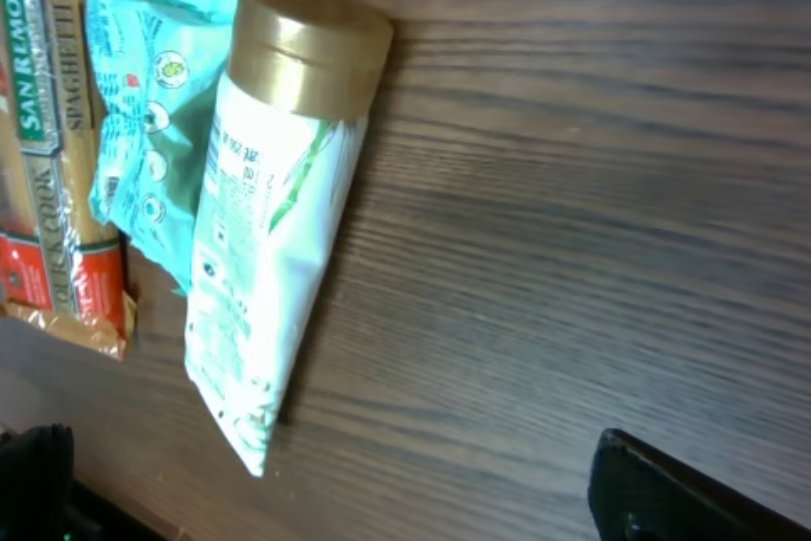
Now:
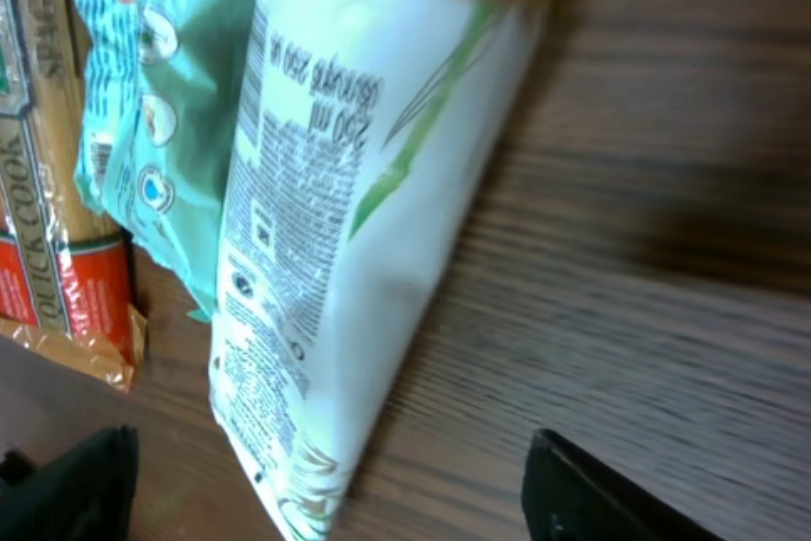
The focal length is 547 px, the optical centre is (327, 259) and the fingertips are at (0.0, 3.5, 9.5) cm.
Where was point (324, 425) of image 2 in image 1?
[261, 357]
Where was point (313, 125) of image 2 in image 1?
[245, 177]
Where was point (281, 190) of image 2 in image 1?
[230, 210]
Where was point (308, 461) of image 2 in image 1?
[252, 384]
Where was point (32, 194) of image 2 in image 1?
[56, 210]
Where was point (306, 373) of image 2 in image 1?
[248, 322]
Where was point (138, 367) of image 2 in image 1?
[129, 341]
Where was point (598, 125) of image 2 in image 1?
[410, 172]
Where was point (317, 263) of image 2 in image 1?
[251, 251]
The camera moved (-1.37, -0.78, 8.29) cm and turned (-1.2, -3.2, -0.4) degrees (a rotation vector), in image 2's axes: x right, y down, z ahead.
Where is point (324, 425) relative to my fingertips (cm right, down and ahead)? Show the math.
Same point in image 1: (261, 357)
Lens distortion: small
Corrected for the turn = (261, 357) rotated by (1.2, 3.2, 0.4) degrees = (291, 344)
Shift in y = 344 - 425 = -81 px
Pixels from centre = 344 - 259 = 85 px
Depth = (focal length * move down - pixels from centre * move ahead) / shift = (547 * (-0.78) - 85 * 8.29) / (-81) = (-426.66 - 704.65) / (-81) = -1131.31 / (-81) = 14.0 cm
Right of the camera = (x - centre x) * depth / focal length = (324 - 327) * 14.0 / 547 = -0.1 cm
Down from the camera = (y - centre y) * depth / focal length = (425 - 259) * 14.0 / 547 = 4.2 cm
From the fingertips = (right, down, depth) - fingertips = (-0.1, 4.2, 14.0) - (0.0, 3.5, 9.5) = (-0.1, 0.7, 4.5) cm
Between the fingers? no
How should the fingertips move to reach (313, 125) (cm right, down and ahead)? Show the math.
Same point in image 1: (245, 177)
Lens distortion: small
Corrected for the turn = (245, 177) rotated by (1.2, 3.2, 0.4) degrees = (276, 165)
Shift in y = 165 - 125 = 40 px
Pixels from centre = 165 - 259 = -94 px
Depth = (focal length * move down - pixels from centre * move ahead) / shift = (547 * (-0.78) - (-94) * 8.29) / 40 = (-426.66 - (-779.26)) / 40 = 352.6 / 40 = 8.8 cm
Right of the camera = (x - centre x) * depth / focal length = (313 - 327) * 8.8 / 547 = -0.2 cm
Down from the camera = (y - centre y) * depth / focal length = (125 - 259) * 8.8 / 547 = -2.2 cm
From the fingertips = (right, down, depth) - fingertips = (-0.2, -2.2, 8.8) - (0.0, 3.5, 9.5) = (-0.2, -5.7, -0.7) cm
Between the fingers? no
